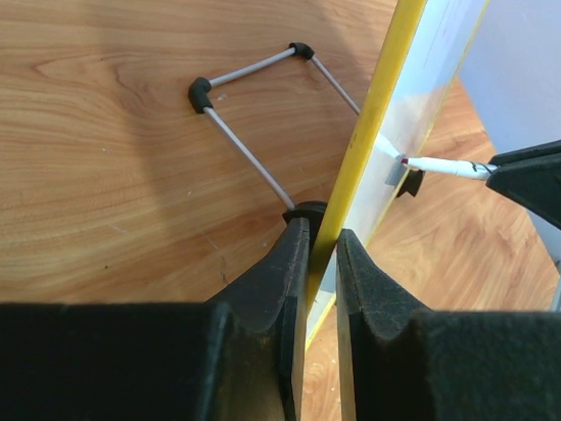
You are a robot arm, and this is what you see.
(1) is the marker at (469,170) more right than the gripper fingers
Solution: Yes.
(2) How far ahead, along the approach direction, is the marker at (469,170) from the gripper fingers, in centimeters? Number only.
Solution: 9.0
